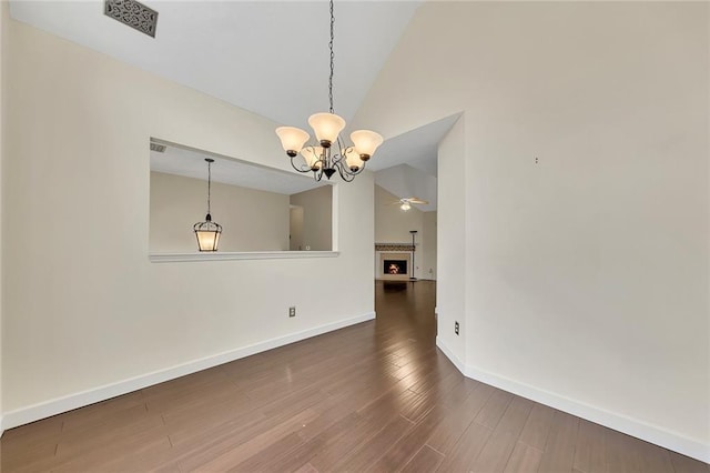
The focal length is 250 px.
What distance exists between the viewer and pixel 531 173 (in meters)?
2.02

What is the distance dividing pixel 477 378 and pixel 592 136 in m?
2.10

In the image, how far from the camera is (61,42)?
182 centimetres

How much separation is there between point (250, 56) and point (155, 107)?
962mm

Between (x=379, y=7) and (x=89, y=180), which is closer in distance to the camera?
(x=89, y=180)

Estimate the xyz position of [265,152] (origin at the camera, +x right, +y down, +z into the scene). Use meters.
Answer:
(-1.03, -0.97, 2.95)

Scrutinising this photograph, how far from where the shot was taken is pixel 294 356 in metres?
2.75

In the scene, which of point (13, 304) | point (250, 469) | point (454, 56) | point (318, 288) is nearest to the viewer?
point (250, 469)

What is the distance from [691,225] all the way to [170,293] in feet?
12.3

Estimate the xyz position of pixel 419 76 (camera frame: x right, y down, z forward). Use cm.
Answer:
(69, -170, 269)

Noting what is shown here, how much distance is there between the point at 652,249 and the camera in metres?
1.56

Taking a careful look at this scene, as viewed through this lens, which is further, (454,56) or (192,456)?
(454,56)

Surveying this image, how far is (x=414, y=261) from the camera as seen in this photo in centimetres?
911

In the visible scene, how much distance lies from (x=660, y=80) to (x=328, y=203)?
5.10m

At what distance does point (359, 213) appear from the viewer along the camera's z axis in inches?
157

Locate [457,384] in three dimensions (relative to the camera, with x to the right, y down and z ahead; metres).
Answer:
(0.89, 1.28, 2.20)

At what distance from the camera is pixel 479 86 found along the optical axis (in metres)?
2.29

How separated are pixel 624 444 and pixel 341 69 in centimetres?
386

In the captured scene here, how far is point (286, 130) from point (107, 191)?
1.55 metres

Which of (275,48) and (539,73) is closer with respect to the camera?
(539,73)

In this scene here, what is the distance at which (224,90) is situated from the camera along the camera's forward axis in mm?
2537

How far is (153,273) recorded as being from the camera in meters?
2.21

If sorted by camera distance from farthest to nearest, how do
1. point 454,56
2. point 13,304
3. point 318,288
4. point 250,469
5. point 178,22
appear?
point 318,288 > point 454,56 > point 178,22 > point 13,304 > point 250,469
